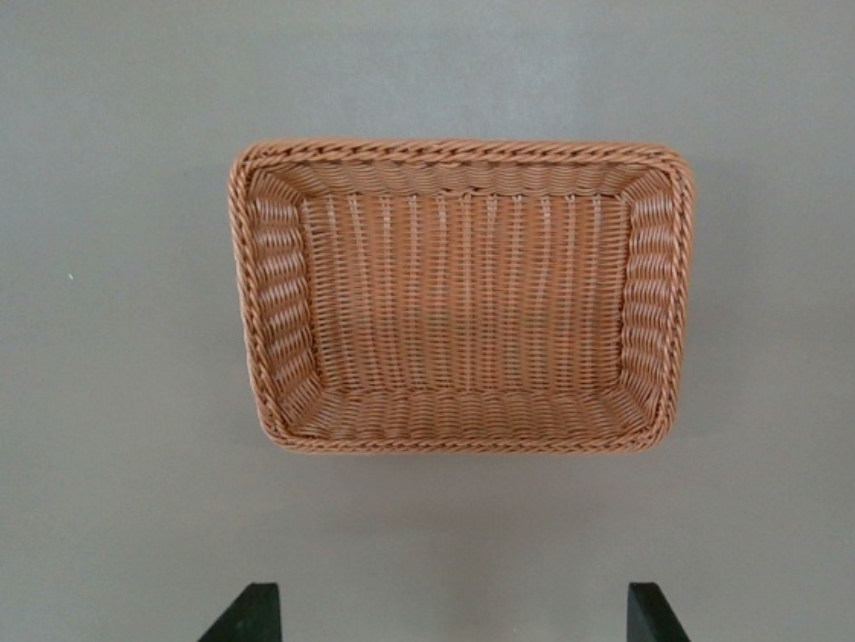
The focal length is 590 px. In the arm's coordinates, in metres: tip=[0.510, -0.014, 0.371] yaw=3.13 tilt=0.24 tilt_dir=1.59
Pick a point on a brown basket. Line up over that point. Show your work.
Brown basket: pixel (462, 296)
Going straight down, the gripper lands at: (475, 306)
Gap right in the image ~ -0.011 m
Gap up in the image ~ 0.009 m
Image right, in the arm's axes = (cos(yaw), sin(yaw)) = (cos(3.13), sin(3.13)) = (-1.000, 0.012)
Image up, in the arm's axes = (-sin(yaw), cos(yaw)) = (-0.012, -1.000)
Move = gap right * image right + gap up * image up = -0.011 * (-1.000, 0.012) + 0.009 * (-0.012, -1.000) = (0.011, -0.009) m
Goal = tip + move = (0.510, -0.014) + (0.011, -0.009) = (0.521, -0.023) m
Length of the move = sqrt(0.011**2 + (-0.009)**2) = 0.014 m
Lined up before moving (within 0.02 m)? 0.014 < 0.02, so yes
